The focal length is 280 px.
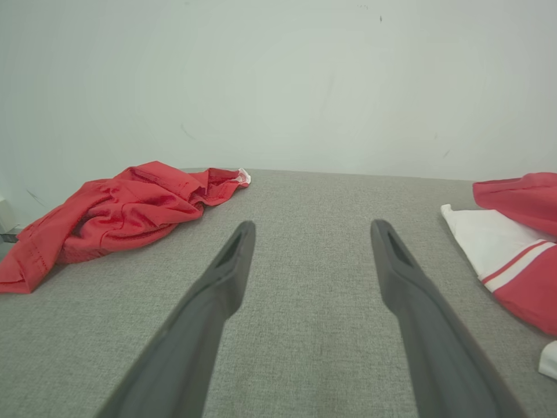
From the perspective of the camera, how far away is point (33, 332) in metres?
0.23

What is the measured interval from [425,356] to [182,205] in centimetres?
29.8

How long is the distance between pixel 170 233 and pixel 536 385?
0.35 m

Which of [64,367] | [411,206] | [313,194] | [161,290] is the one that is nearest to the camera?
[64,367]

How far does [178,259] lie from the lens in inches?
11.50

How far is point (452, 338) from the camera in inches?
2.36

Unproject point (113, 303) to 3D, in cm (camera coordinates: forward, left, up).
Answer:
(25.0, 14.1, -8.1)

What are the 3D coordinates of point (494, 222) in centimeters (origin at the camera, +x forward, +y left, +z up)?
(27.7, -23.1, -1.4)

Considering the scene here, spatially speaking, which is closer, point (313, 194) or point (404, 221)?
point (404, 221)

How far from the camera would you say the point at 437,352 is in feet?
0.20

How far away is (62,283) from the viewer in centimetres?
28.0

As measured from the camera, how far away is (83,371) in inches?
7.94

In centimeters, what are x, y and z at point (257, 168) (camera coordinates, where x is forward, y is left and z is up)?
(68.6, 4.9, 9.7)

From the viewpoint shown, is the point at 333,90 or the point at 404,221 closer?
the point at 404,221

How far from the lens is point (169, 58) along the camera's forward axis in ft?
2.00

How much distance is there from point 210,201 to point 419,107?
476 mm

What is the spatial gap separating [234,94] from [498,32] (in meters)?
0.53

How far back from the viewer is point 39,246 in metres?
0.28

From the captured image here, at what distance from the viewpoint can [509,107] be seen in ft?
1.78

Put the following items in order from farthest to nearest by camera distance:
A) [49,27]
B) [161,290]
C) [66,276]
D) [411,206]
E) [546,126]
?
[49,27]
[546,126]
[411,206]
[66,276]
[161,290]

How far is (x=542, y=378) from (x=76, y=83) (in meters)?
0.88

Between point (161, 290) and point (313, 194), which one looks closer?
point (161, 290)

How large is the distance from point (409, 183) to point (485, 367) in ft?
1.38
